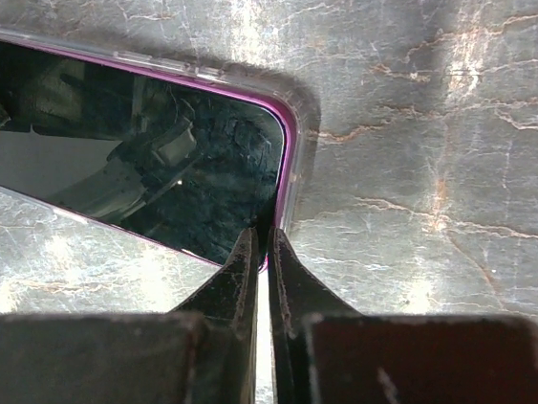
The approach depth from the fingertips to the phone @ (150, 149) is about 3.2 cm.
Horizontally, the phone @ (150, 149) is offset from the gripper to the left.
